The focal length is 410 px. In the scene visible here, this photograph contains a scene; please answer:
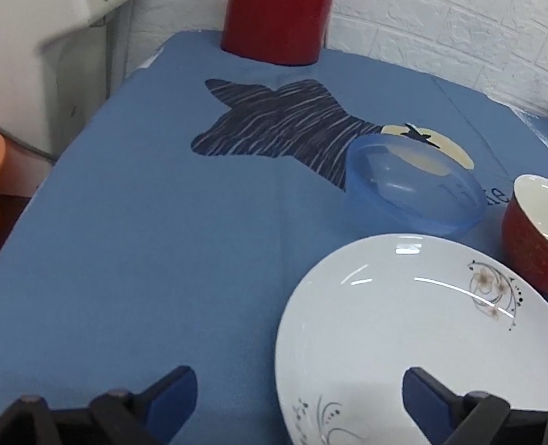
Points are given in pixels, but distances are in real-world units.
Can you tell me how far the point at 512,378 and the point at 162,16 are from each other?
0.640m

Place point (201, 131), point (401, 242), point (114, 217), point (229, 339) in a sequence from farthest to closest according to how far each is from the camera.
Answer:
1. point (201, 131)
2. point (114, 217)
3. point (401, 242)
4. point (229, 339)

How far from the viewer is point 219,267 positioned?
0.228m

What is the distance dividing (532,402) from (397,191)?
0.579ft

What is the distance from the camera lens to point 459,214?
0.251 metres

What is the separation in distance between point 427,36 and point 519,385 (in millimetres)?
578

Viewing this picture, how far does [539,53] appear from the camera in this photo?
566mm

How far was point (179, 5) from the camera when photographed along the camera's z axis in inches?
21.84

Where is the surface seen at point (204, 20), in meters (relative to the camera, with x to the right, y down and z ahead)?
(-0.111, -0.316, 0.573)

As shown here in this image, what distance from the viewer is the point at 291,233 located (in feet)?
0.850

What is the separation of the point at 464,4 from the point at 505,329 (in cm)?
57.1

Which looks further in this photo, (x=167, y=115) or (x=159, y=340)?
(x=167, y=115)

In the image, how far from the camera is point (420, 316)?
18.8 centimetres

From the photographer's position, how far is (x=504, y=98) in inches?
24.92

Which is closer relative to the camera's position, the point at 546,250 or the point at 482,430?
the point at 482,430

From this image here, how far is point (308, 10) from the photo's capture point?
47.2cm

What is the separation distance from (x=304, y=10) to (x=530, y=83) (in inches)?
17.48

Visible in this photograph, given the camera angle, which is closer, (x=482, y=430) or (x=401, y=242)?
(x=482, y=430)

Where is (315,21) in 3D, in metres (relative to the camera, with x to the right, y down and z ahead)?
(0.049, -0.267, 0.488)

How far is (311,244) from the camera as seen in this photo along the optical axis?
0.254m

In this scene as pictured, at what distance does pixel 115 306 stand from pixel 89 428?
0.386ft

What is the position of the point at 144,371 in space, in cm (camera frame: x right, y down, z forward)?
(-6.1, 6.7, 17.2)

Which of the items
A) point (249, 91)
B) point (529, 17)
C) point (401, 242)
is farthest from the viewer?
point (529, 17)
